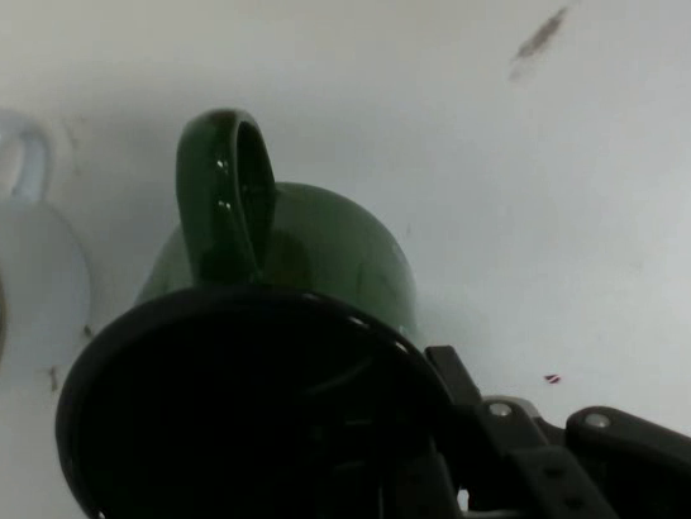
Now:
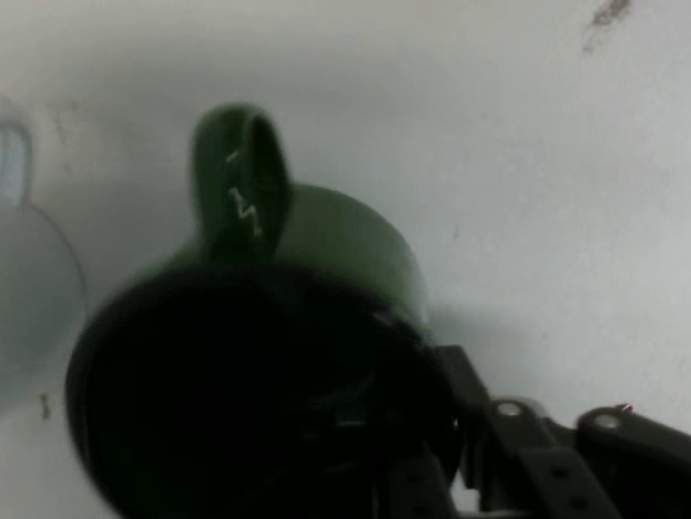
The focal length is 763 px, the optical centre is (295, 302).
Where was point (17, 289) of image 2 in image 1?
[34, 267]
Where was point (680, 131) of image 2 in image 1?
[593, 144]
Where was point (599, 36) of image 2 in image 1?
[524, 65]
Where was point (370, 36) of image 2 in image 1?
[335, 63]
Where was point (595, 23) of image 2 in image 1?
[520, 55]
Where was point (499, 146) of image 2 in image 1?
[443, 156]
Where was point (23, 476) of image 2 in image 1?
[31, 442]
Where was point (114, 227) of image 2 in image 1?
[117, 222]
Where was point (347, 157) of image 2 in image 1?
[316, 164]
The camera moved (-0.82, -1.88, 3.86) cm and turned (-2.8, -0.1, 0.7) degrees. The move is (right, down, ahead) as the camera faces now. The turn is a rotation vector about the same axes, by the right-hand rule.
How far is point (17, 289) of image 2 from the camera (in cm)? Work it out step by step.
In image 1: (34, 267)
Lens distortion: small
Without the rotation = (34, 267) rotated by (2.8, 0.1, -0.7) degrees = (34, 233)
Parallax in y = 233 - 289 = -56 px
Pixels from centre = 233 - 302 = -69 px
Depth = (focal length · move down - pixels from centre · move ahead) / parallax = (763 · (-1.88) - (-69) · 3.86) / (-56) = (-1434.44 - (-266.34)) / (-56) = -1168.1 / (-56) = 20.9 cm
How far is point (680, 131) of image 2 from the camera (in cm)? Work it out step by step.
In image 1: (593, 144)
Lens distortion: small
Without the rotation = (593, 144) rotated by (2.8, 0.1, -0.7) degrees = (596, 101)
Parallax in x = 596 - 680 = -84 px
Pixels from centre = 596 - 295 = 301 px
Depth = (focal length · move right - pixels from centre · move ahead) / parallax = (763 · (-0.82) - 301 · 3.86) / (-84) = (-625.66 - 1161.86) / (-84) = -1787.52 / (-84) = 21.3 cm
